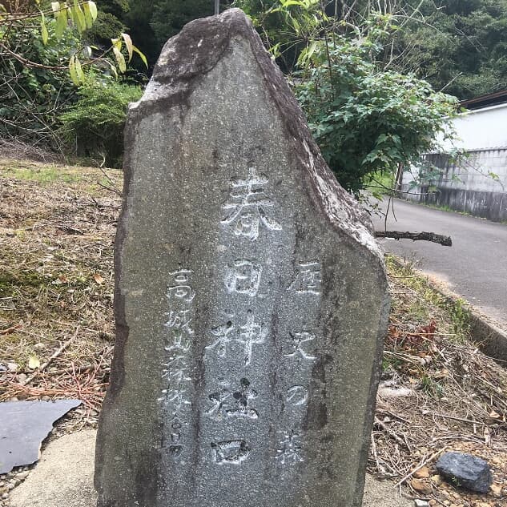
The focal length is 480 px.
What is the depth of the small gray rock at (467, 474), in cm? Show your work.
Endpoints: (437, 459), (492, 482)
Actual span ≈ 30.0 cm
Span in the image = √((492 − 437)² + (482 − 459)²) = 60 px
Depth = focal length × actual span ÷ span in the image = 480 × 30.0 ÷ 60 = 240.0 cm
